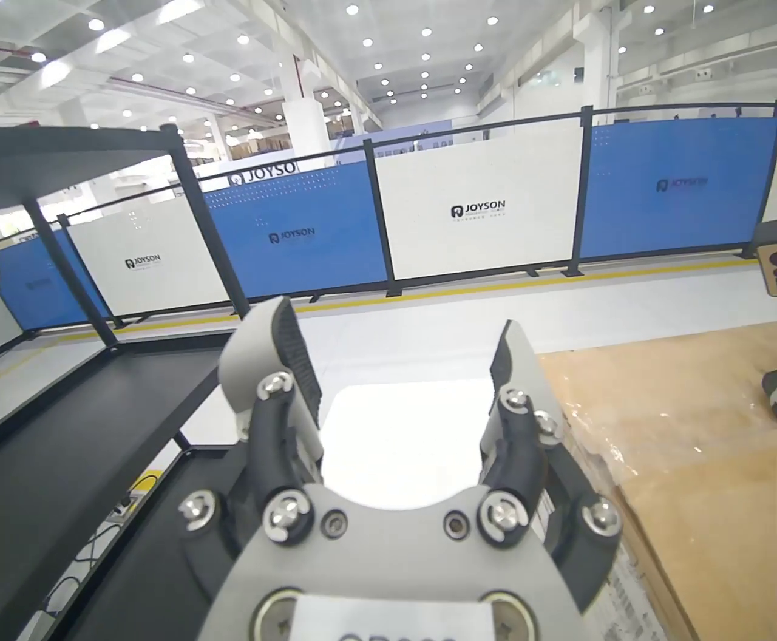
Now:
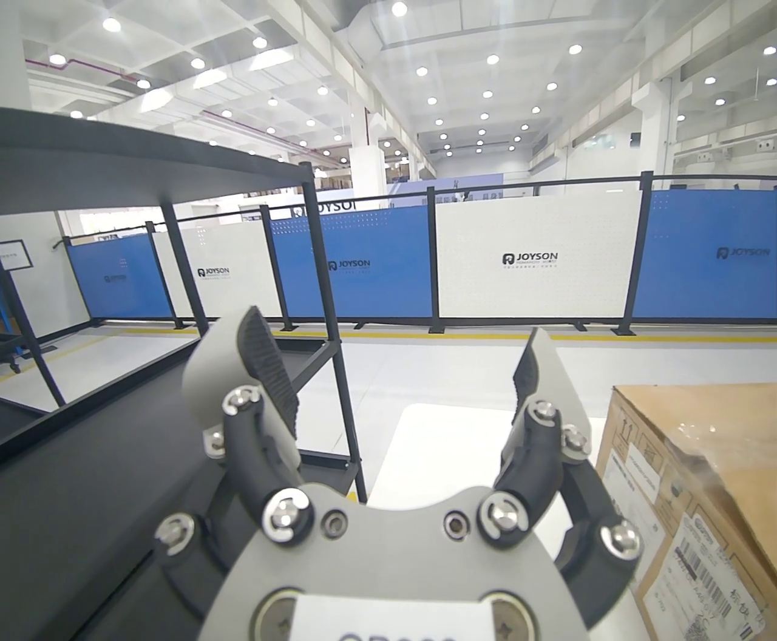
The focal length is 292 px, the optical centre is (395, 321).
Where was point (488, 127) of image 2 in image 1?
[431, 69]
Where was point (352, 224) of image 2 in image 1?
[296, 189]
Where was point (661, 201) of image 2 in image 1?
[602, 137]
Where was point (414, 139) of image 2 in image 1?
[354, 87]
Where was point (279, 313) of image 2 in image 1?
[226, 296]
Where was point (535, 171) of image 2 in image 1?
[483, 114]
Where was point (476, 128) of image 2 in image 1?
[419, 71]
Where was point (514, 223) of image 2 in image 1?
[460, 173]
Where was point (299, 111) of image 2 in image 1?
[220, 66]
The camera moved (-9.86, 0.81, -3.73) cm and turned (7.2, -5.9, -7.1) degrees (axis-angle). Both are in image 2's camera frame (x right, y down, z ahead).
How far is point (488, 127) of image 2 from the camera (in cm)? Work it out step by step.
Match in image 1: (431, 69)
Lens distortion: too large to triangulate
Depth ≈ 511.4 cm
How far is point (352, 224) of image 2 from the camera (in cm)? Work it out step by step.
Match in image 1: (296, 189)
Lens distortion: small
Corrected for the turn = (296, 189) rotated by (-7.2, 5.9, 7.1) degrees = (346, 225)
Shift in x = 346 - 352 = -6 px, too small to triangulate
Depth ≈ 243.9 cm
